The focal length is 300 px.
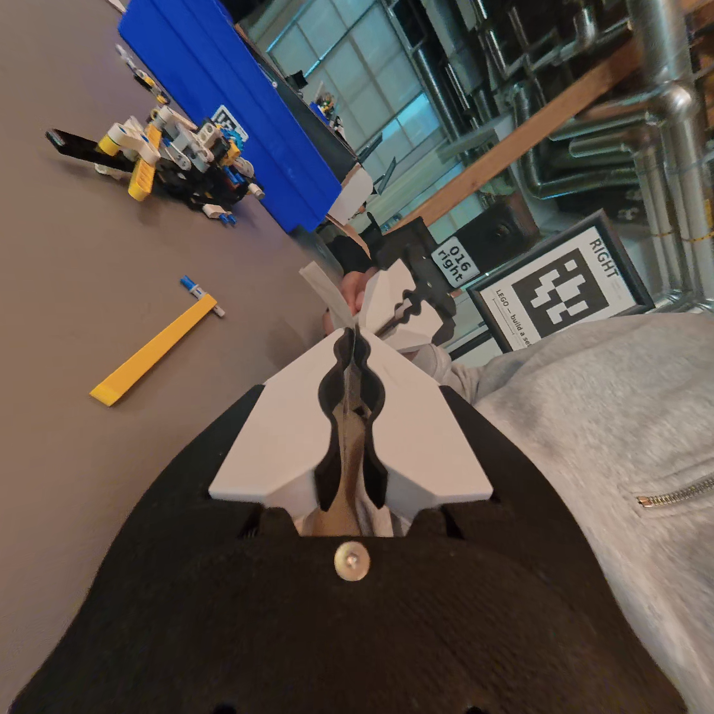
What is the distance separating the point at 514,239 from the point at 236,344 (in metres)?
0.222

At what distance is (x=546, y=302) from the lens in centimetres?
70.4

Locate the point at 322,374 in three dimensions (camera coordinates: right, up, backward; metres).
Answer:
(-0.012, -0.006, -0.100)

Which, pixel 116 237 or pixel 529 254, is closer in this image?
pixel 116 237

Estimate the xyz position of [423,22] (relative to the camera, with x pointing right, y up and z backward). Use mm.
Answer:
(967, 4874, -4365)

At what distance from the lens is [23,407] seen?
9.6 centimetres

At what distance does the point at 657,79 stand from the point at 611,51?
30.70 inches

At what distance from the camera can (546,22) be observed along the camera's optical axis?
9.411 feet

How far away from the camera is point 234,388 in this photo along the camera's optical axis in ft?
0.585

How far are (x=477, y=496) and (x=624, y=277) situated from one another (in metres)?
0.838

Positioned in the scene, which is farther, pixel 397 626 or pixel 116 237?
pixel 116 237

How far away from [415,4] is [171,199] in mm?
6440

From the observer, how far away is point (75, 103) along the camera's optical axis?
0.202 m

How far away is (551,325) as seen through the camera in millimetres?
712

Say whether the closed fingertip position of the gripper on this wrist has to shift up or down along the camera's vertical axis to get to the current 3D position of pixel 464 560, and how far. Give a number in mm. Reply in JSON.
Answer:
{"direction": "down", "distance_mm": 49}

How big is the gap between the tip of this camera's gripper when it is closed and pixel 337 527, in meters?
0.126

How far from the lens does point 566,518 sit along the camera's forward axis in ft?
0.198

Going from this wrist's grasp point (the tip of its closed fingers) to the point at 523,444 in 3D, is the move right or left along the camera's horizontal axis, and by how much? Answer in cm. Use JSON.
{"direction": "right", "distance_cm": 13.0}

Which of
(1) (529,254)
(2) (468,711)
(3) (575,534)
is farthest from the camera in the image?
(1) (529,254)

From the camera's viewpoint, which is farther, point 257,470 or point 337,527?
point 337,527

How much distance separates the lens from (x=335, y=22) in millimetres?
4951

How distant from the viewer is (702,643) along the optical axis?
0.469 ft

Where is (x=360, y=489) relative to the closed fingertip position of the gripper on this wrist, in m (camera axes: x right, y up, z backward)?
(0.003, -0.113, -0.071)

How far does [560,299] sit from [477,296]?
18.3cm

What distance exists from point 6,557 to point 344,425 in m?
0.206

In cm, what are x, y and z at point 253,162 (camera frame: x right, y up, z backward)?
(-13.5, 25.4, -39.1)

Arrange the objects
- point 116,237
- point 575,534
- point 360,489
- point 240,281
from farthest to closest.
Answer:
point 240,281 → point 360,489 → point 116,237 → point 575,534
